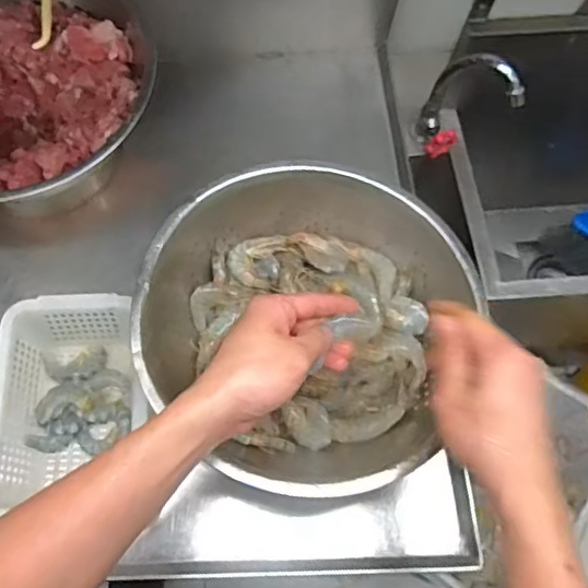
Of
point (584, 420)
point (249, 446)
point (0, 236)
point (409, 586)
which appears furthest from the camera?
point (409, 586)

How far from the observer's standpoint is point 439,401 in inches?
17.90

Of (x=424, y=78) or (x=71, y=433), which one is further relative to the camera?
(x=424, y=78)

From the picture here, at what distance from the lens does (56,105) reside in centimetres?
74.3

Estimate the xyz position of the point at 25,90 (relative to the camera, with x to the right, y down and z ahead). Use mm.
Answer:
(-347, -263, 750)

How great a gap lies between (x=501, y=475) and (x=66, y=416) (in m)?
0.44

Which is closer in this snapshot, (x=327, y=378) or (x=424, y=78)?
(x=327, y=378)

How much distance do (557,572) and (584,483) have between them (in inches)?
29.95

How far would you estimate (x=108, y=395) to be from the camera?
676 mm

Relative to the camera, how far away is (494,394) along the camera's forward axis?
0.44 m

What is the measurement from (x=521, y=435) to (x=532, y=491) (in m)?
0.04

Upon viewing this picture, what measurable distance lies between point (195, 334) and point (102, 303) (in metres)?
0.11

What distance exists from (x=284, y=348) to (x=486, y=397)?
0.14 metres

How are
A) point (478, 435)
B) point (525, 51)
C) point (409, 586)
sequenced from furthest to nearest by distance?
point (409, 586)
point (525, 51)
point (478, 435)

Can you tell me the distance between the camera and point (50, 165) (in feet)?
2.09

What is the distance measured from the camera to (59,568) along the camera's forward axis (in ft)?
1.24

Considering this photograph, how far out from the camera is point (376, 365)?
2.094ft

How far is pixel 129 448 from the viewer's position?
16.19 inches

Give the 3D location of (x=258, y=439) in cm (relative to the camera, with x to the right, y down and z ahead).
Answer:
(-3.8, 14.5, 61.4)

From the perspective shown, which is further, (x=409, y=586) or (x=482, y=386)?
(x=409, y=586)

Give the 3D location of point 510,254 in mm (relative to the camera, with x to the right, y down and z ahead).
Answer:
(445, -84, 1355)

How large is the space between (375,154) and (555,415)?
0.61 m

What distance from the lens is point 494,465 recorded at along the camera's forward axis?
16.88 inches
